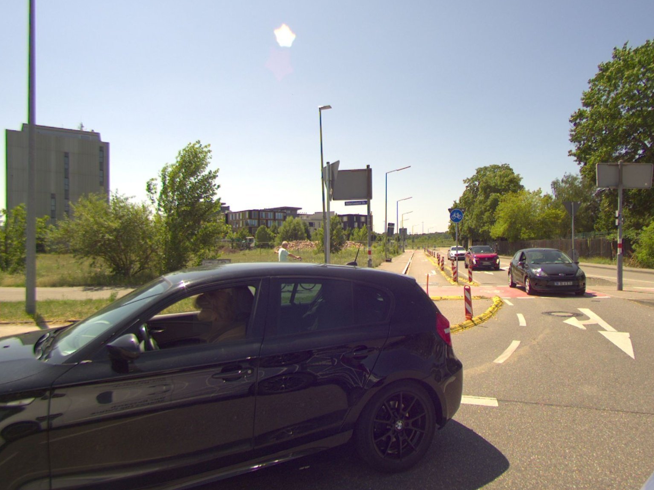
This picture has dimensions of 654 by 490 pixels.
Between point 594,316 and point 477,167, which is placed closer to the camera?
point 594,316

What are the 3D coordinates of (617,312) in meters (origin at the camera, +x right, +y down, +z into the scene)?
(6.59, 1.48, 9.39)

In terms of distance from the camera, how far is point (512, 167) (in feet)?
242

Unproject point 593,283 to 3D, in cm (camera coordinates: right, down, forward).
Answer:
(1010, 141, 1570)

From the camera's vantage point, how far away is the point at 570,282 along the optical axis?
12499mm

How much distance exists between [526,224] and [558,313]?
48681 mm

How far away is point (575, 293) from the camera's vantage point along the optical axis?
13.0 metres

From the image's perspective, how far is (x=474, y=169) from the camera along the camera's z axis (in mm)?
74839

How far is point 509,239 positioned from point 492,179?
911cm

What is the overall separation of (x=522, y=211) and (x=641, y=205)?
1438 centimetres

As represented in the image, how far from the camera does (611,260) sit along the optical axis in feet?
106

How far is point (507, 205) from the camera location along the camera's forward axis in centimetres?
5456

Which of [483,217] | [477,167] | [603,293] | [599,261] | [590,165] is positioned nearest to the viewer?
[603,293]

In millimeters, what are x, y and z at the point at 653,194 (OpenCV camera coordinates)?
(31276, -4642, 39446)

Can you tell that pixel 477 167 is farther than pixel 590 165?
Yes

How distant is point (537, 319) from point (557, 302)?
307 centimetres

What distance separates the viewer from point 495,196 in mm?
60282

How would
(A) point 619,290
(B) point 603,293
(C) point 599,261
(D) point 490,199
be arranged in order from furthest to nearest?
(D) point 490,199 > (C) point 599,261 > (A) point 619,290 > (B) point 603,293

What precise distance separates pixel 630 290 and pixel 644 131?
118 ft

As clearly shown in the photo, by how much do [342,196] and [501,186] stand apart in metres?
52.0

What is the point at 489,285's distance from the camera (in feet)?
53.6

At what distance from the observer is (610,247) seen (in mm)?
33075

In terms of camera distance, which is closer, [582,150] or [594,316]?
[594,316]
